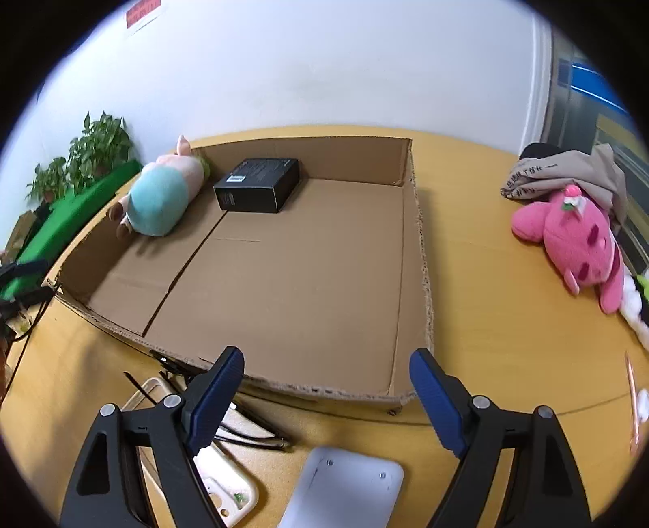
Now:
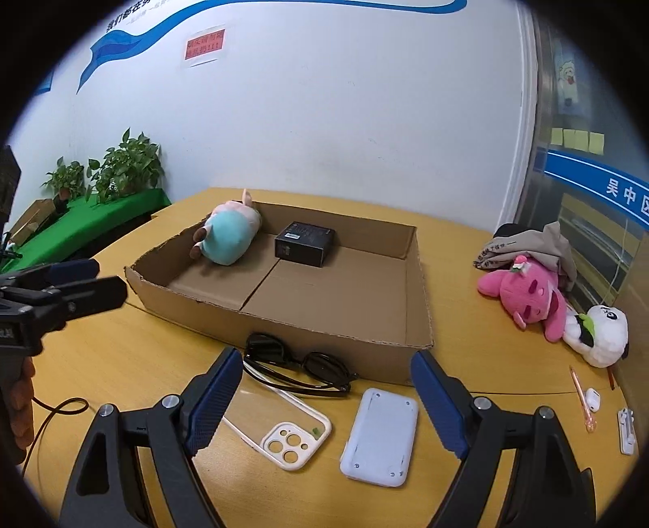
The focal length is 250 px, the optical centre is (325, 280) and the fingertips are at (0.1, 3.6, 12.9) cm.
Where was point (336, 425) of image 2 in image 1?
[270, 489]
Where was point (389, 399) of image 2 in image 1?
[349, 469]
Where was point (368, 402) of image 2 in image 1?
[310, 475]
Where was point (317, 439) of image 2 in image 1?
[240, 508]
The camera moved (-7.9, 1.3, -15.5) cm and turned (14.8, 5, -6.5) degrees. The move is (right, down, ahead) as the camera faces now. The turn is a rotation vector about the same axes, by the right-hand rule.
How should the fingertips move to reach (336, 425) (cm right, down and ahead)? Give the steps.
Same point in image 1: (270, 489)
Lens distortion: too large to triangulate
Depth ≈ 23.8 cm
Right of the camera ≈ 1.1 cm
Down from the camera ≈ 15.6 cm
Offset = (right, down, depth) - fingertips = (1.1, 15.6, 23.8) - (0.1, 3.6, 12.9) = (1.0, 12.0, 10.9) cm
Would the fingertips close on that exact spot? no
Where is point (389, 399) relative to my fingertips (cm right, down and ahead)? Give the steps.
Same point in image 1: (349, 469)
Lens distortion: too large to triangulate
Depth ≈ 24.4 cm
Right of the camera ≈ 7.0 cm
Down from the camera ≈ 12.9 cm
Offset = (right, down, depth) - fingertips = (7.0, 12.9, 24.4) - (0.1, 3.6, 12.9) = (6.9, 9.3, 11.5) cm
Would the fingertips close on that exact spot? no
